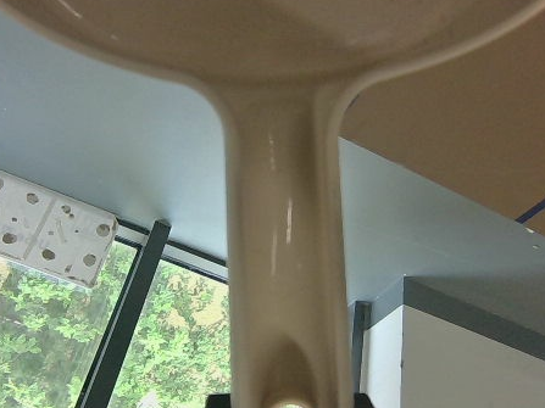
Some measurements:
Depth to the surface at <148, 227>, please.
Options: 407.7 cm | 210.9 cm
210.9 cm
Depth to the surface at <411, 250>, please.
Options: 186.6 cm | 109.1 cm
186.6 cm
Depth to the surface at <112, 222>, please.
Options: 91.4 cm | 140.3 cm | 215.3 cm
215.3 cm
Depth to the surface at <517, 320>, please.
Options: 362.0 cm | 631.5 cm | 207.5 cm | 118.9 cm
207.5 cm
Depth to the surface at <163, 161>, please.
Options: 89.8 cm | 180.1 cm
180.1 cm
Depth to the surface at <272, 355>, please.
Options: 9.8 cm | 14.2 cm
14.2 cm
